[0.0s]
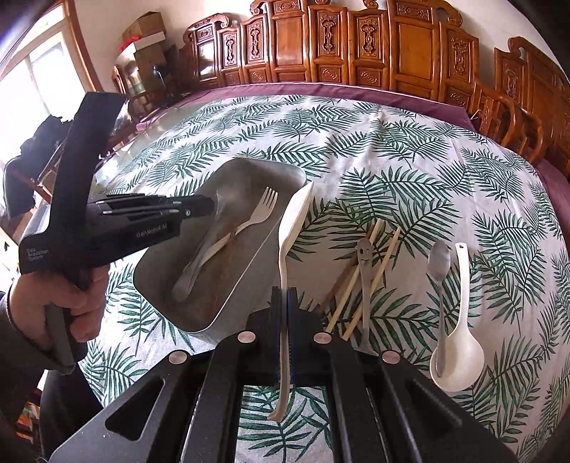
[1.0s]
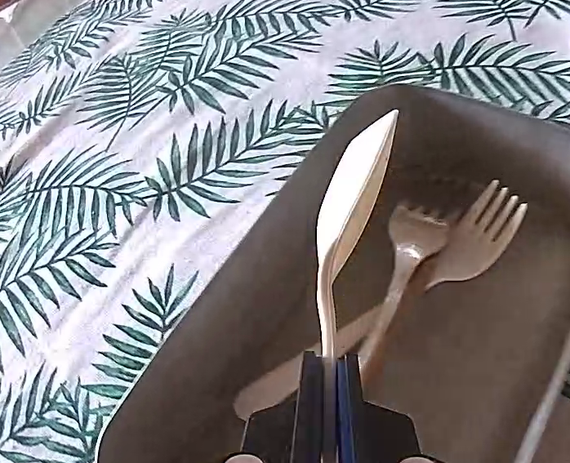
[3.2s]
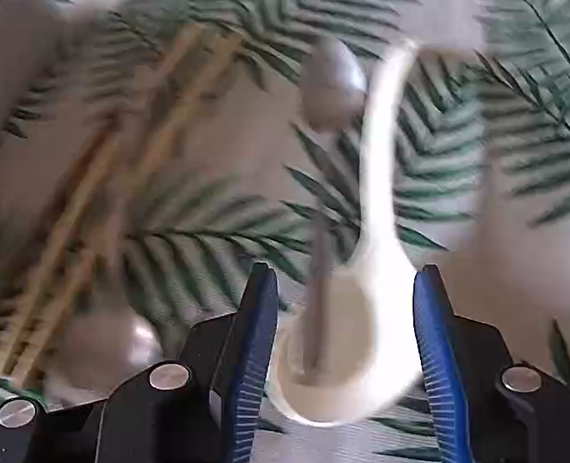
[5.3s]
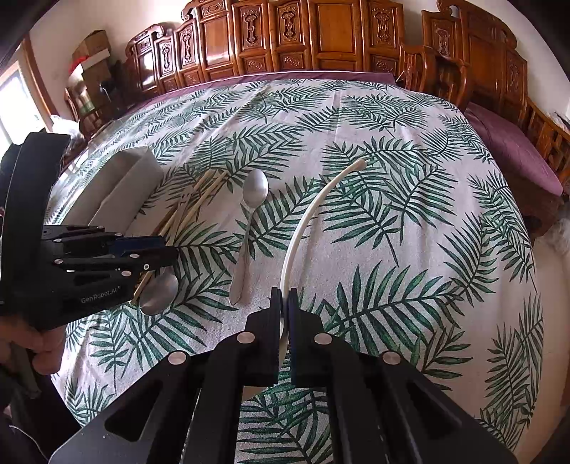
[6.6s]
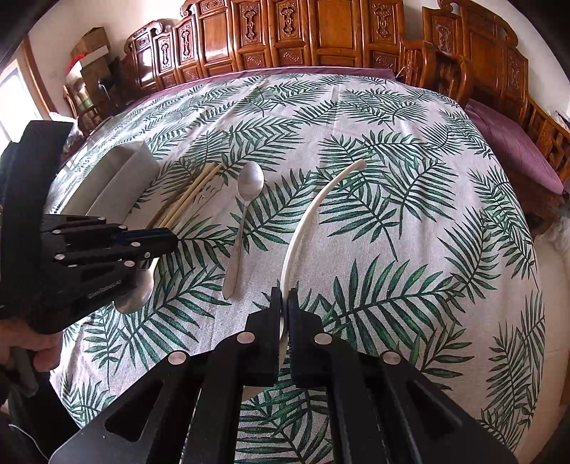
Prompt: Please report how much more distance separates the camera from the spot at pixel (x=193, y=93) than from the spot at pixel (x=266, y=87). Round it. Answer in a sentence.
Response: The difference in camera distance, the spot at pixel (x=193, y=93) minus the spot at pixel (x=266, y=87), is 4 inches.

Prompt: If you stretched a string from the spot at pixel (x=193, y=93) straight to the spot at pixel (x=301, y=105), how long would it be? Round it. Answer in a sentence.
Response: Measured point to point, the spot at pixel (x=193, y=93) and the spot at pixel (x=301, y=105) are 16 inches apart.

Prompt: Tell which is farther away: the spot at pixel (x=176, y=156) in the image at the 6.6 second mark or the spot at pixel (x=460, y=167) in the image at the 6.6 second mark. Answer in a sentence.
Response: As for the spot at pixel (x=176, y=156) in the image at the 6.6 second mark and the spot at pixel (x=460, y=167) in the image at the 6.6 second mark, the farther away is the spot at pixel (x=176, y=156) in the image at the 6.6 second mark.

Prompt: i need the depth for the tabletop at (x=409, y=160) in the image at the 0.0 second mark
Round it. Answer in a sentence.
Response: The depth at the tabletop at (x=409, y=160) in the image at the 0.0 second mark is 12 inches.

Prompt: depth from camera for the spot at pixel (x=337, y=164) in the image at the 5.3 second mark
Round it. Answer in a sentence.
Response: The depth at the spot at pixel (x=337, y=164) in the image at the 5.3 second mark is 10 inches.

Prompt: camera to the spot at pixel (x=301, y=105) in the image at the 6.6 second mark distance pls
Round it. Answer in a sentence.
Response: The depth at the spot at pixel (x=301, y=105) in the image at the 6.6 second mark is 13 inches.

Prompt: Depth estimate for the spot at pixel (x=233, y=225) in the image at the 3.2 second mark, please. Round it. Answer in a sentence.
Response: The distance from the camera to the spot at pixel (x=233, y=225) in the image at the 3.2 second mark comes out to 8 inches.

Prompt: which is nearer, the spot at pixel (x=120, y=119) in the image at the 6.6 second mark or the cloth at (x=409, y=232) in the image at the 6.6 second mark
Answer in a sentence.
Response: From the camera's viewpoint, the closer of the spot at pixel (x=120, y=119) in the image at the 6.6 second mark and the cloth at (x=409, y=232) in the image at the 6.6 second mark is the cloth at (x=409, y=232) in the image at the 6.6 second mark.

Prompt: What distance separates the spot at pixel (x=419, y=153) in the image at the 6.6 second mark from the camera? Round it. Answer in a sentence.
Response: The depth at the spot at pixel (x=419, y=153) in the image at the 6.6 second mark is 9 inches.

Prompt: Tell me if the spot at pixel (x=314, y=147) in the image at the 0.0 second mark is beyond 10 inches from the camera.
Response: yep

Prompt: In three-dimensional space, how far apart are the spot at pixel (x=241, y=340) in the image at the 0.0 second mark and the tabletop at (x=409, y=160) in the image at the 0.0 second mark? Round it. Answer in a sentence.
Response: The spot at pixel (x=241, y=340) in the image at the 0.0 second mark and the tabletop at (x=409, y=160) in the image at the 0.0 second mark are 14 inches apart.

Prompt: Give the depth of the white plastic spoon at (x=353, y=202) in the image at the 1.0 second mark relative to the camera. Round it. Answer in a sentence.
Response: The distance between the lens and the white plastic spoon at (x=353, y=202) in the image at the 1.0 second mark is 6 inches.

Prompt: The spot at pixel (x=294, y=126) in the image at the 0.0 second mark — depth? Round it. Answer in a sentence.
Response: Looking through the camera, the spot at pixel (x=294, y=126) in the image at the 0.0 second mark is about 17 inches away.

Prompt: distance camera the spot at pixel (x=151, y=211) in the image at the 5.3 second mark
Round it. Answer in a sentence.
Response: Measured from the camera, the spot at pixel (x=151, y=211) in the image at the 5.3 second mark is 10 inches away.

